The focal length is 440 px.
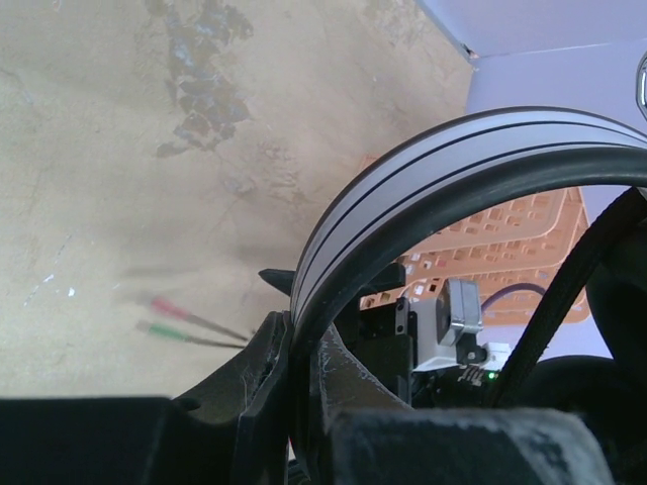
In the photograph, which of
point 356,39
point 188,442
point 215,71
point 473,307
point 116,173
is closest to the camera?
point 188,442

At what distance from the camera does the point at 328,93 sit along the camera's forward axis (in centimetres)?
55.5

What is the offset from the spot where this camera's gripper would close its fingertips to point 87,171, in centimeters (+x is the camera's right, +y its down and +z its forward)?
(-19.0, -8.6, 21.4)

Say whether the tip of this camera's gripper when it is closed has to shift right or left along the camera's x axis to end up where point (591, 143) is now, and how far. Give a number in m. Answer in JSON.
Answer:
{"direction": "right", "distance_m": 0.066}

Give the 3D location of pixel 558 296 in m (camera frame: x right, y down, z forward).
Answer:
(0.082, 0.019, 0.149)

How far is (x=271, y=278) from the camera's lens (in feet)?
1.23

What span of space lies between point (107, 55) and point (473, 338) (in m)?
0.37

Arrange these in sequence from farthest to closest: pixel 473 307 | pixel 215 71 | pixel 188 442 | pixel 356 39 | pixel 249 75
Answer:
pixel 356 39 > pixel 249 75 > pixel 215 71 > pixel 473 307 > pixel 188 442

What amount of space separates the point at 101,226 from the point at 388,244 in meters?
0.35

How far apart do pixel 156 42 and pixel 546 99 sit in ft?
2.21

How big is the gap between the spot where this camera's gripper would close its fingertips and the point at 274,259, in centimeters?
39.1

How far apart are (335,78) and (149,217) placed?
301mm

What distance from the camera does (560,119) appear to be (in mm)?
103

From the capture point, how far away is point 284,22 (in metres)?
0.48

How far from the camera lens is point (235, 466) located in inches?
1.96

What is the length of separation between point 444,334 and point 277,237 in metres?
0.27

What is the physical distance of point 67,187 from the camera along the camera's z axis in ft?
1.16

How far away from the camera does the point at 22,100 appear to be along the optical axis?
0.32 m

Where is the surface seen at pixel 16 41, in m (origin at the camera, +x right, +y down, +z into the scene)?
(-0.221, -0.145, 0.313)

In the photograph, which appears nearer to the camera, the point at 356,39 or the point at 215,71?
the point at 215,71

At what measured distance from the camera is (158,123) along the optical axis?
1.311ft

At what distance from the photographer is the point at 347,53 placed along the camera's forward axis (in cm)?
56.7

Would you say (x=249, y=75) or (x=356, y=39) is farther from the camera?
(x=356, y=39)

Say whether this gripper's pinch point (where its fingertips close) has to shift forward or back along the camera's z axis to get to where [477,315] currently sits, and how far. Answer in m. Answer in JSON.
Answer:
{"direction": "forward", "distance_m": 0.169}

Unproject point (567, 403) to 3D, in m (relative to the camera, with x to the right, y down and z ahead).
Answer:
(0.097, 0.064, 0.169)

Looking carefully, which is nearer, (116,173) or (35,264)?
(35,264)

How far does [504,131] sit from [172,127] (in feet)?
1.21
